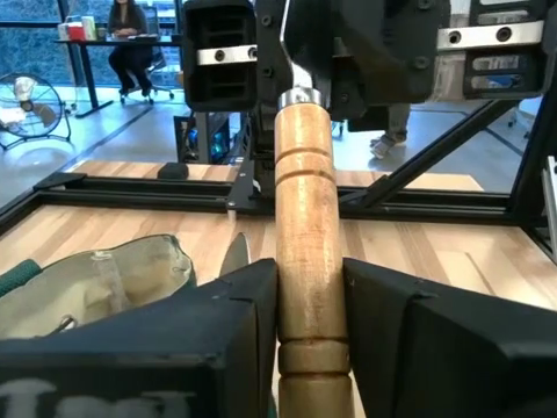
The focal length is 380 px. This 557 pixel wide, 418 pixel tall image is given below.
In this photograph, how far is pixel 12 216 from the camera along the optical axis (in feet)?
1.703

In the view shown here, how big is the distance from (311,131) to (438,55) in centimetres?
11.0

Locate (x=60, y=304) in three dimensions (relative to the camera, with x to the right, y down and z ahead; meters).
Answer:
(-0.128, 0.056, 0.216)

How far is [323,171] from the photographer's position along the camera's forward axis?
0.099 metres

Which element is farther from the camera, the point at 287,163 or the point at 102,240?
the point at 102,240

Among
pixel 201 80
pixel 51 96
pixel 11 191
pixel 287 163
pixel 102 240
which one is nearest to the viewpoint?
pixel 287 163

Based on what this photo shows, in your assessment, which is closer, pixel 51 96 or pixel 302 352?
pixel 302 352

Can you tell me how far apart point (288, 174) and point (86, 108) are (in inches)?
184.32

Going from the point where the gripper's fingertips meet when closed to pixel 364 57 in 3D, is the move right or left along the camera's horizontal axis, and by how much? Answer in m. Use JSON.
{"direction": "right", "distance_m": 0.030}

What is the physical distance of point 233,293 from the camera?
0.067m

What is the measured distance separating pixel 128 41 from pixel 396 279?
4.167 metres

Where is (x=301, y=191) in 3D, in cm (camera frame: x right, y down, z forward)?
(0.6, -0.5, 9.6)

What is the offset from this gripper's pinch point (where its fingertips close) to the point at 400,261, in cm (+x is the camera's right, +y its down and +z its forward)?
(14.2, 4.4, 35.2)

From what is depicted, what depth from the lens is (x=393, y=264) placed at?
0.456 meters

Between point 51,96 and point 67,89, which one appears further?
point 67,89

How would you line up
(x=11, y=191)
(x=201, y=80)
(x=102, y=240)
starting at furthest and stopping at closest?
(x=11, y=191)
(x=102, y=240)
(x=201, y=80)

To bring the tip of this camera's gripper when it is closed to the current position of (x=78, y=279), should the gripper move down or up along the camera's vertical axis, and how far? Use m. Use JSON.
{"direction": "down", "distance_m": 0.022}

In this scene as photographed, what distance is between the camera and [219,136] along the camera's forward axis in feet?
7.443

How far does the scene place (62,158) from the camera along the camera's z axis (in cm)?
305.1

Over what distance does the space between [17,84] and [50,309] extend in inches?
152.68

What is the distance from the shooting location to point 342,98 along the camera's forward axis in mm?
184

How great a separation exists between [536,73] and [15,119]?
3.989 m

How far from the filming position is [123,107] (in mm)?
4276

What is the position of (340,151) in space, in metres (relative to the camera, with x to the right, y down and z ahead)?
(0.517, -0.480, 3.168)

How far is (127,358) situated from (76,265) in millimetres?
218

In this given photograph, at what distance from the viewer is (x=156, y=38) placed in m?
3.650

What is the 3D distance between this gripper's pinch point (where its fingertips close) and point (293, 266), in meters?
0.021
